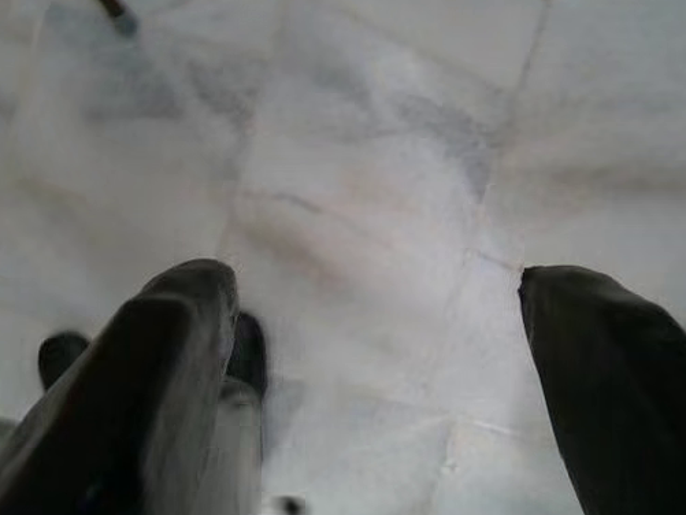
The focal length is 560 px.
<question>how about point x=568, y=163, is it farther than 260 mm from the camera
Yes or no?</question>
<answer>yes</answer>
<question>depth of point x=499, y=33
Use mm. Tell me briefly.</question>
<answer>621 mm, roughly.</answer>
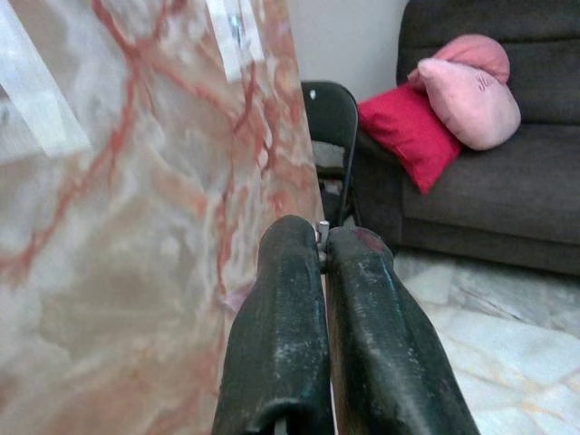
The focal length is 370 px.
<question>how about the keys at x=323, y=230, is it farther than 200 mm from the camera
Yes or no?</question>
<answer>no</answer>
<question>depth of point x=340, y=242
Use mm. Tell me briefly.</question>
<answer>87 mm, roughly.</answer>
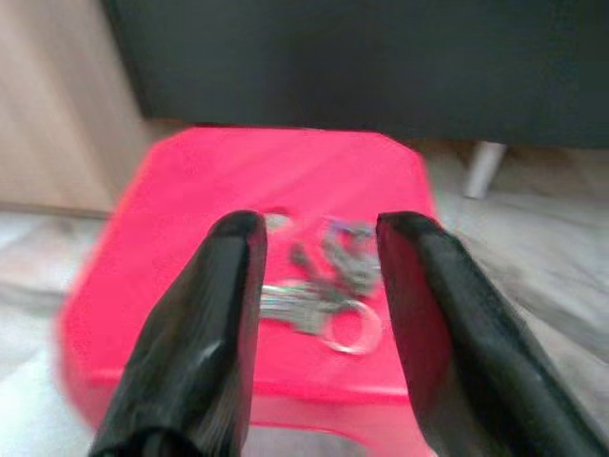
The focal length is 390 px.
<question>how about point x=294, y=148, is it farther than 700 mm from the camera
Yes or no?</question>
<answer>no</answer>
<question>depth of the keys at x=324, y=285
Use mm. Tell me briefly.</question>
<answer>249 mm, roughly.</answer>
